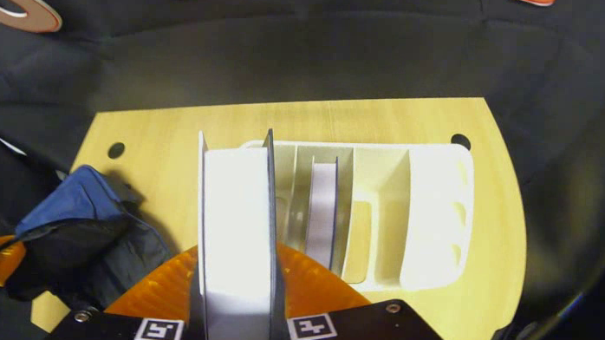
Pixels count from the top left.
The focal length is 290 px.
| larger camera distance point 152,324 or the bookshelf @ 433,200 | bookshelf @ 433,200 |
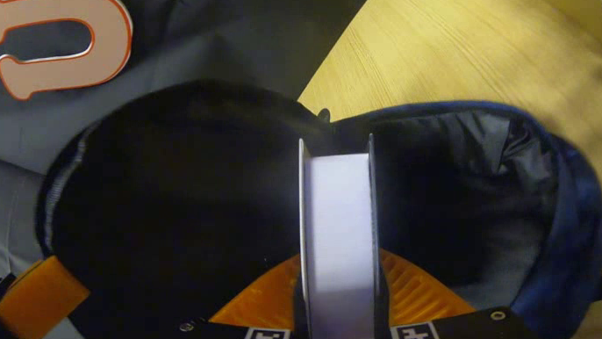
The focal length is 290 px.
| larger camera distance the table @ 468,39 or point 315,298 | table @ 468,39 |
